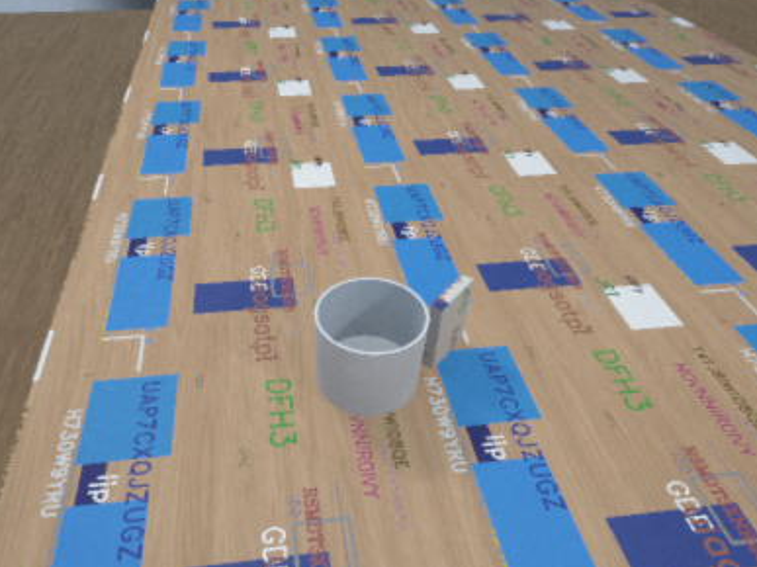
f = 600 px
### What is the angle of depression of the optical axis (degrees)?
39

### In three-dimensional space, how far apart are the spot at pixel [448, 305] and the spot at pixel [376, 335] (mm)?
68

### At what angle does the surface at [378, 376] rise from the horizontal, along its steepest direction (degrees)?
88

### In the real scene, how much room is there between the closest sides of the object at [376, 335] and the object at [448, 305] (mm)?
5

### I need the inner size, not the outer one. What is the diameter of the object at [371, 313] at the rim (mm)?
71

